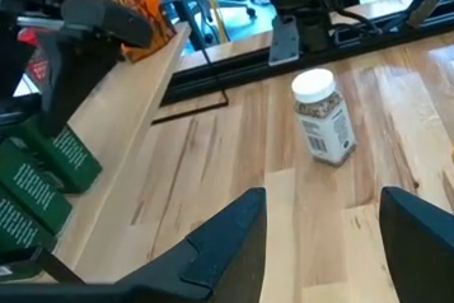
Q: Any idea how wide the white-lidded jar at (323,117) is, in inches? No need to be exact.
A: 2in
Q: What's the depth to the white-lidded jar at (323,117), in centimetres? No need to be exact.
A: 43cm
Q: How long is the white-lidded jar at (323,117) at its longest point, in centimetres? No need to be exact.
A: 11cm
